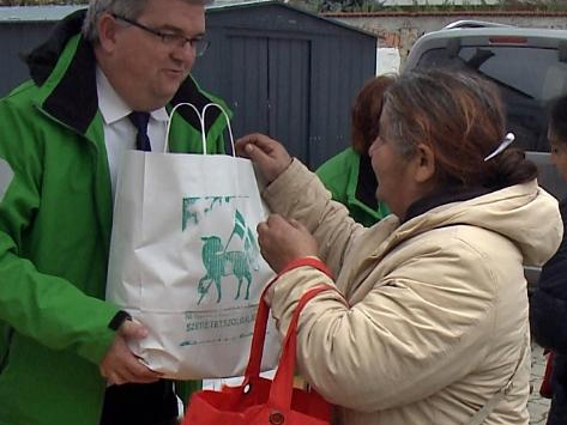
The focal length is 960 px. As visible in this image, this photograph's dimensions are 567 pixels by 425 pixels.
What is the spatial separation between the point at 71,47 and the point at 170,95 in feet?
0.75

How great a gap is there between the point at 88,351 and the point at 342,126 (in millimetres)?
7609

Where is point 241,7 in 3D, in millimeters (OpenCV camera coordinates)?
(-345, -1697, 8016)

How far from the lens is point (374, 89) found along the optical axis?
3245mm

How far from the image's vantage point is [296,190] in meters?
2.26

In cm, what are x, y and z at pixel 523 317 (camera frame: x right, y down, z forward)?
(41, 18, 165)

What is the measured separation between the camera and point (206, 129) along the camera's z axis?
2186 millimetres

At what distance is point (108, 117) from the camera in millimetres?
2067

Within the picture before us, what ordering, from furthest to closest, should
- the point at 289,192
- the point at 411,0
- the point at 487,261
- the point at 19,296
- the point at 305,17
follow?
the point at 411,0
the point at 305,17
the point at 289,192
the point at 19,296
the point at 487,261

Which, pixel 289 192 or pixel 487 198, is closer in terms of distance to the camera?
pixel 487 198

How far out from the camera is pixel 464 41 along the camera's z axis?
6.00 metres

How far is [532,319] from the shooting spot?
2.64 meters

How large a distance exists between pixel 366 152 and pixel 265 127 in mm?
5305

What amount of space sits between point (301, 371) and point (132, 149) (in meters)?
0.72

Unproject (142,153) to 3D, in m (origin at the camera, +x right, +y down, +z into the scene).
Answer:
(-0.27, -0.11, 1.88)

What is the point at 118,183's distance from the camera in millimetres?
1939

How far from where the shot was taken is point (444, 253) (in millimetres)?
1561

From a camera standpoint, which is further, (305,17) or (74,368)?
(305,17)

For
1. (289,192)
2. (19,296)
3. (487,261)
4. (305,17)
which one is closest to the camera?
(487,261)

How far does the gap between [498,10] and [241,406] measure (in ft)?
49.8

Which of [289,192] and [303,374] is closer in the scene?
[303,374]

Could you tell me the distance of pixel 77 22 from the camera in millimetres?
2136

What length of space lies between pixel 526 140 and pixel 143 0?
4.05 m
